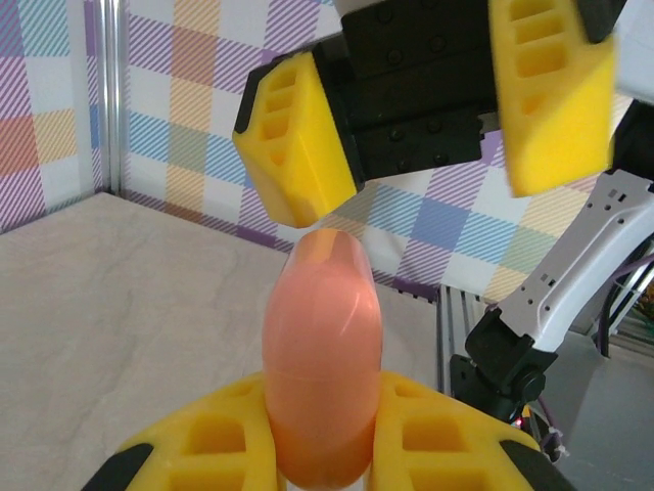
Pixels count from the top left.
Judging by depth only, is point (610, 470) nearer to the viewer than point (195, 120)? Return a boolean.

True

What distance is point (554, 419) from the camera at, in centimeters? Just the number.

54.4

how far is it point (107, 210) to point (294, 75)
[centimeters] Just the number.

75.1

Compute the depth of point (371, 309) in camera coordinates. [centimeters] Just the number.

6.6

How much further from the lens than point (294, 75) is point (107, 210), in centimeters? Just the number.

63.3

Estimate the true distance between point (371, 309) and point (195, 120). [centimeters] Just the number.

81.3

